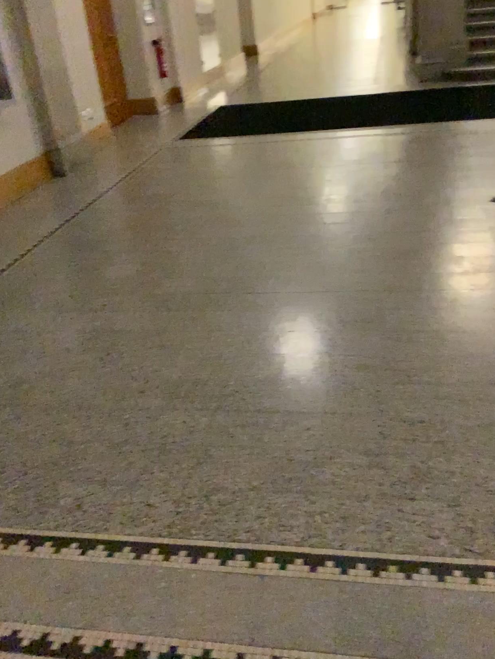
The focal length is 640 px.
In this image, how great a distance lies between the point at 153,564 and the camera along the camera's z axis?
177 cm

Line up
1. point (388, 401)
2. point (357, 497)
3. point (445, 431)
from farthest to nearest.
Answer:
point (388, 401)
point (445, 431)
point (357, 497)

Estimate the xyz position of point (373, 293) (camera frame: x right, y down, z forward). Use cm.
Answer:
(61, -18, 307)

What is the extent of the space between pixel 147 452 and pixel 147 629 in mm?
686

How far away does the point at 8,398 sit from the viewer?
2.58 meters

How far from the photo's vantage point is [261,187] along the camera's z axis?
15.8 feet

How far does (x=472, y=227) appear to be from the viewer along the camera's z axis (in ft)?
12.2

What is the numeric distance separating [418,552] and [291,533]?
1.12 feet

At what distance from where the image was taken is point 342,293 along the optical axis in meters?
3.10

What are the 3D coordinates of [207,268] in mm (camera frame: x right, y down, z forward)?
(-223, -338, 3544)

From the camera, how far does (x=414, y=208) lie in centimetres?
406

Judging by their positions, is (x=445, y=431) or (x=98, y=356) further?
(x=98, y=356)

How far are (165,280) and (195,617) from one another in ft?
6.95

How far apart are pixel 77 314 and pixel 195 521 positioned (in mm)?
1619

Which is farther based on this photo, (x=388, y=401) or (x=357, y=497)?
(x=388, y=401)

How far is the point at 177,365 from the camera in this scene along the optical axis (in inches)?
105

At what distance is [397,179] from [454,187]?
1.54 ft

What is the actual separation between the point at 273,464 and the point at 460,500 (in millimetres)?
577

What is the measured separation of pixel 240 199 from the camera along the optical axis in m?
4.60

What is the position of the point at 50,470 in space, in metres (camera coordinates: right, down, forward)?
(-0.65, 0.47, 2.16)

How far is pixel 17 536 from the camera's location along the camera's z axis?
1.90m

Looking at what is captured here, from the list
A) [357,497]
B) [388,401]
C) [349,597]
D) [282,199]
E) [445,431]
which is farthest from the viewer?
[282,199]

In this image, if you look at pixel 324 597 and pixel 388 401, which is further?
pixel 388 401
